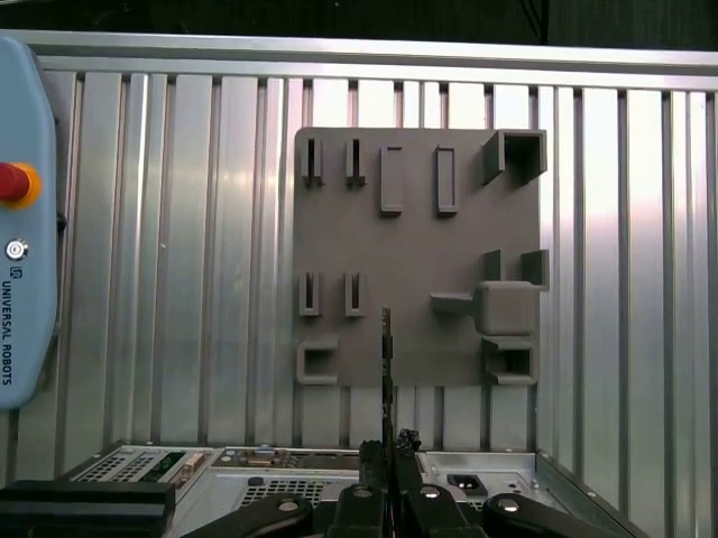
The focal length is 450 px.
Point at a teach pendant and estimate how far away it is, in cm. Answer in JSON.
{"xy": [22, 235], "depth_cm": 33.8}
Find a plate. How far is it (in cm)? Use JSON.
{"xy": [415, 241], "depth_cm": 37.2}
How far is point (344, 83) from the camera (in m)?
0.383
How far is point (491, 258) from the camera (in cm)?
35.2
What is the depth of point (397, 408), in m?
0.373
